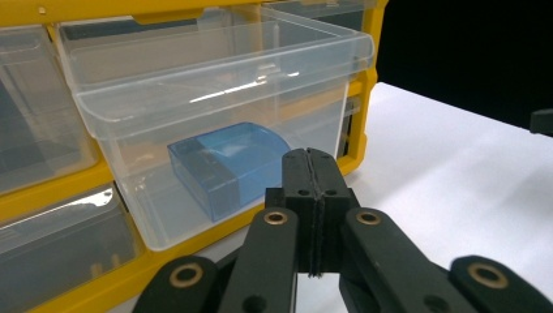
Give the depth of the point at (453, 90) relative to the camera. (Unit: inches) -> 35.8 in
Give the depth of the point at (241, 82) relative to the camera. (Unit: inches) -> 4.0 in
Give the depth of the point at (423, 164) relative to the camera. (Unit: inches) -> 14.6 in
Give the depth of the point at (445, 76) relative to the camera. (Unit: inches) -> 36.1 in
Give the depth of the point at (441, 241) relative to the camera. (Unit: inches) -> 10.6 in
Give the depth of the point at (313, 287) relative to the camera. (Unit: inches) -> 9.3 in
